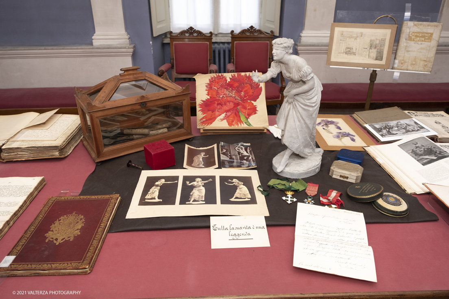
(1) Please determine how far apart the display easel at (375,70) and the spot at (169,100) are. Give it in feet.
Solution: 3.6
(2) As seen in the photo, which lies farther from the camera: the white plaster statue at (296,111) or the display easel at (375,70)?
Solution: display easel
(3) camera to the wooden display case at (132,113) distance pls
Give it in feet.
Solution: 4.7
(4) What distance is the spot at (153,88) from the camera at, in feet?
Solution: 4.8
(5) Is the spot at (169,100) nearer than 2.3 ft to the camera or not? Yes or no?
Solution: No
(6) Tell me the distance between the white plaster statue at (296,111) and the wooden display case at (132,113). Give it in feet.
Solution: 2.0
